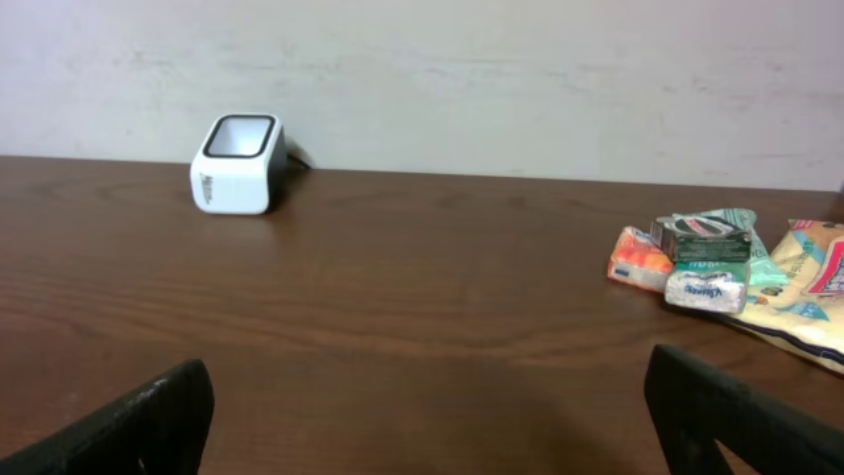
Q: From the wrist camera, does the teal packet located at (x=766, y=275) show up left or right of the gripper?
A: Right
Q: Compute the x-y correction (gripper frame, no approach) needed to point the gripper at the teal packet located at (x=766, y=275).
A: Right by 30.1 centimeters; down by 11.3 centimeters
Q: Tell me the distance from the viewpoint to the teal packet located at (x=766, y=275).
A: Roughly 36.7 centimeters
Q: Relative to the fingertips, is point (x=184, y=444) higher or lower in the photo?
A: Lower
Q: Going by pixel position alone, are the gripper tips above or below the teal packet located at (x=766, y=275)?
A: Below
